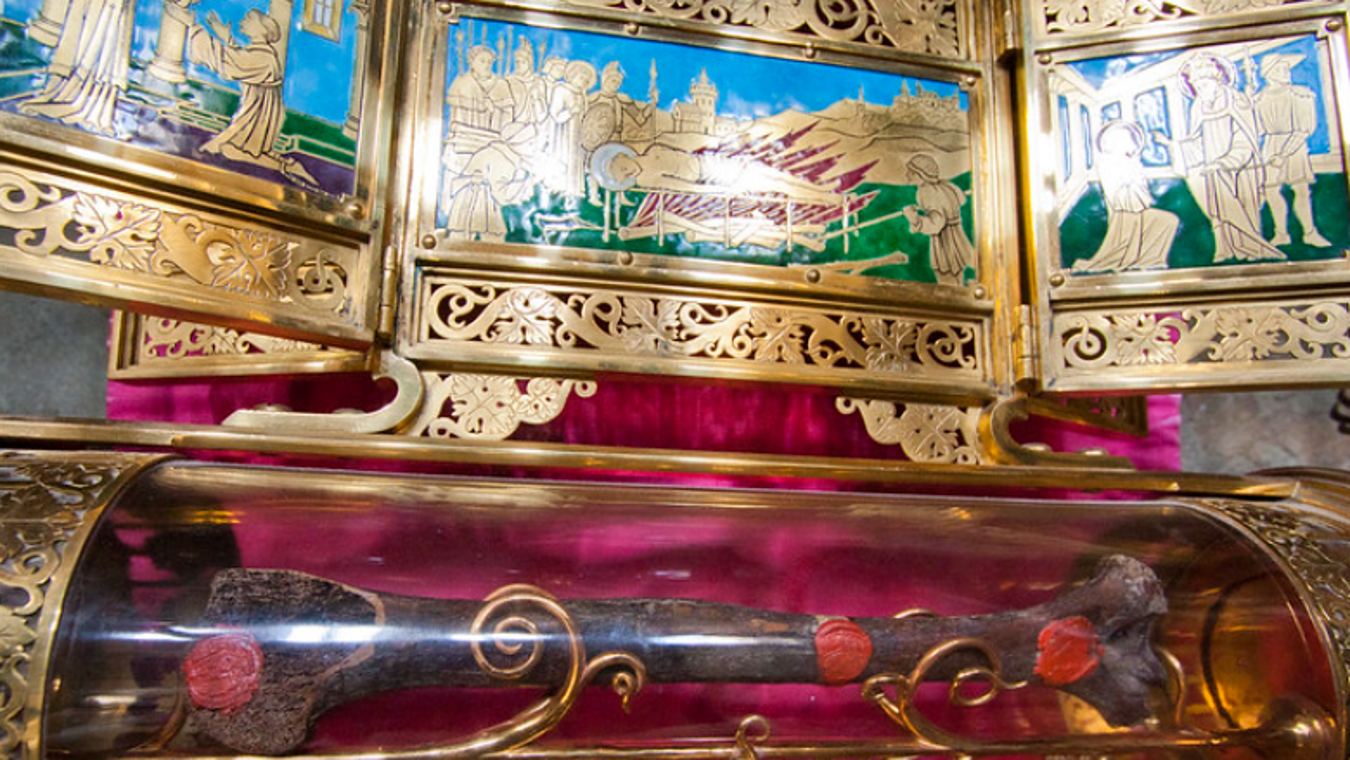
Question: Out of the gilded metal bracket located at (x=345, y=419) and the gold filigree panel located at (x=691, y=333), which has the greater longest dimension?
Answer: The gold filigree panel.

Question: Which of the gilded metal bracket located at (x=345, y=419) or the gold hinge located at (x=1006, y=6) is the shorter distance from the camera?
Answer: The gilded metal bracket.

